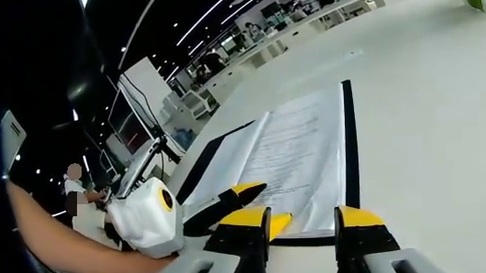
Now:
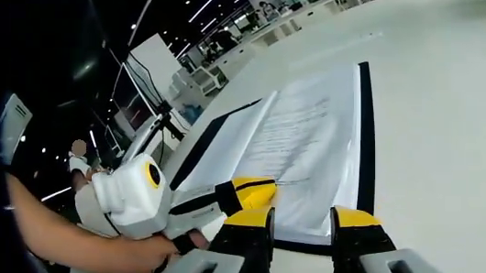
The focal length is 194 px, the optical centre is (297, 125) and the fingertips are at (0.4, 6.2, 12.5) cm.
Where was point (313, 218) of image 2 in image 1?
[309, 219]
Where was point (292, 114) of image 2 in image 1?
[285, 132]
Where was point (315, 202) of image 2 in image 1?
[311, 205]
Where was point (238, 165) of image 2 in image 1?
[239, 181]
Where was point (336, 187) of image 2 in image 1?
[328, 194]
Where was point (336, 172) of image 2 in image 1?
[327, 179]
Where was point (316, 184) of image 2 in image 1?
[314, 190]
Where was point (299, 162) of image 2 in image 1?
[296, 172]
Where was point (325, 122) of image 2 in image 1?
[316, 137]
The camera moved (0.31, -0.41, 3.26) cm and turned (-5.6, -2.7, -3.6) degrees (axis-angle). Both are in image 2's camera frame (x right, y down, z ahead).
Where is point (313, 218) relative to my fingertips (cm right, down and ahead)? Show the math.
In image 1: (309, 219)
Lens distortion: small
Without the rotation = (309, 219) rotated by (5.6, 2.7, 3.6) degrees = (312, 198)
Disparity in y = 198 − 218 = -20 px
Pixels from centre = 198 − 125 = 73 px
Depth = (focal length × move down − pixels from centre × move ahead) / disparity = (194 × (-0.41) − 73 × 3.26) / (-20) = (-79.54 − 237.98) / (-20) = -317.52 / (-20) = 15.9 cm
Right of the camera ≈ 1.4 cm
Down from the camera ≈ 8.4 cm
From the fingertips = (right, down, depth) − fingertips = (1.4, 8.4, 15.9) − (0.4, 6.2, 12.5) = (1.0, 2.2, 3.4) cm
Is that point where the fingertips would close? no
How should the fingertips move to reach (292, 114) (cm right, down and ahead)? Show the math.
In image 1: (285, 132)
Lens distortion: small
Without the rotation = (285, 132) rotated by (5.6, 2.7, 3.6) degrees = (294, 113)
Disparity in x = 294 − 292 = 2 px, too small to triangulate
Depth by eye ≈ 31.1 cm
Right of the camera = (x − centre x) × depth / focal length = (292 − 297) × 31.1 / 194 = -0.8 cm
Down from the camera = (y − centre y) × depth / focal length = (114 − 125) × 31.1 / 194 = -1.8 cm
From the fingertips = (right, down, depth) − fingertips = (-0.8, -1.8, 31.1) − (0.4, 6.2, 12.5) = (-1.2, -8.0, 18.6) cm
Is that point where the fingertips would close? no
